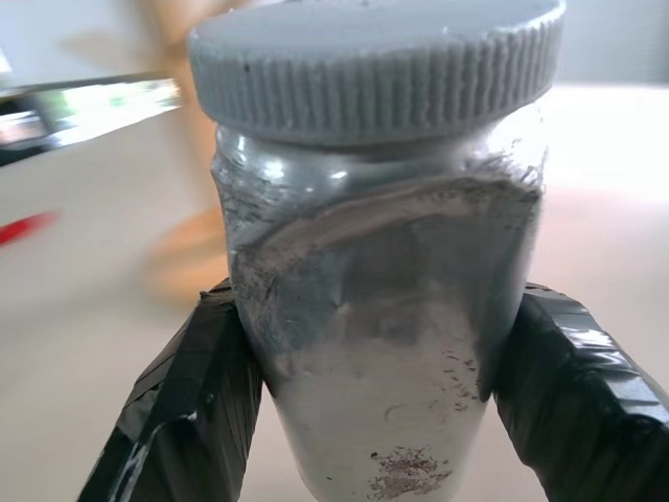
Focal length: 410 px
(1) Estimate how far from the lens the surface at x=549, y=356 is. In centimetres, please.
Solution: Close to 6.3cm.
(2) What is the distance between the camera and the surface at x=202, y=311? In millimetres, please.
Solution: Around 75mm.
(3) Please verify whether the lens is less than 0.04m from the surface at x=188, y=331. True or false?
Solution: False.
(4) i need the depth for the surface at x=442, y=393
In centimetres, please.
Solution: It's about 6.9cm away.
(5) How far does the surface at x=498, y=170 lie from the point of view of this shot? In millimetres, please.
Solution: 55mm.
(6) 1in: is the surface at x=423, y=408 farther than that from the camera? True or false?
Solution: True.
